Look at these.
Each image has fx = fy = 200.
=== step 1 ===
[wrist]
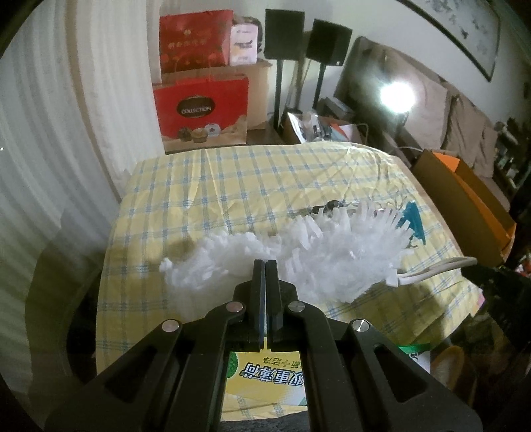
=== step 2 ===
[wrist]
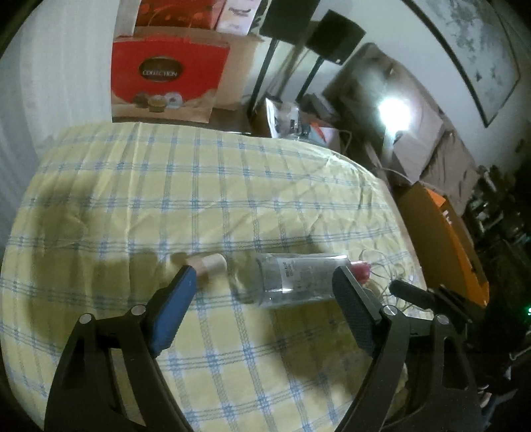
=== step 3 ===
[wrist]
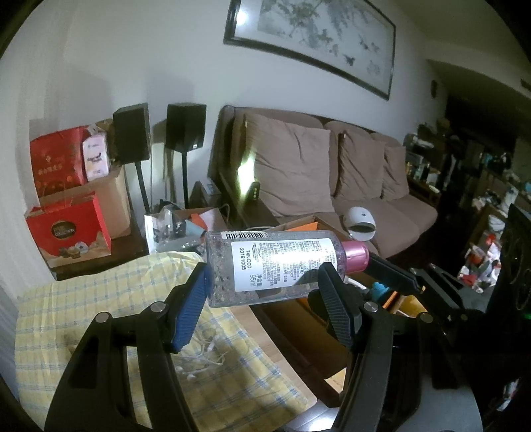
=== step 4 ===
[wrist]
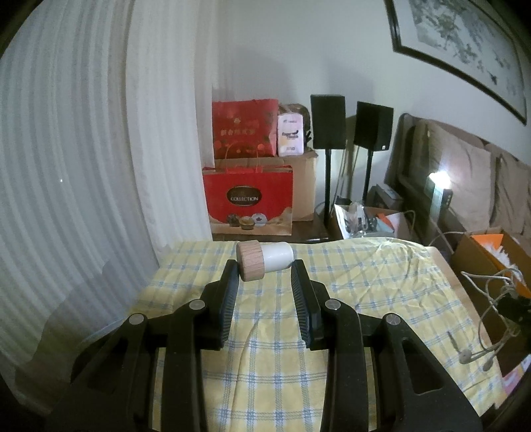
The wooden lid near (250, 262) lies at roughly 4.4 inches from the camera.
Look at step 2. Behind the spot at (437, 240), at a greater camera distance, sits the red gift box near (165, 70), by 3.0 inches.
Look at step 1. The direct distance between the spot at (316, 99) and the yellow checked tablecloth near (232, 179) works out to 32.7 inches.
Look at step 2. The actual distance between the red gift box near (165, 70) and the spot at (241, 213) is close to 17.7 inches.
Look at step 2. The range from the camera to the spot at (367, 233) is 10.5 inches.
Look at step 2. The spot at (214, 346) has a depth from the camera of 5.1 inches.
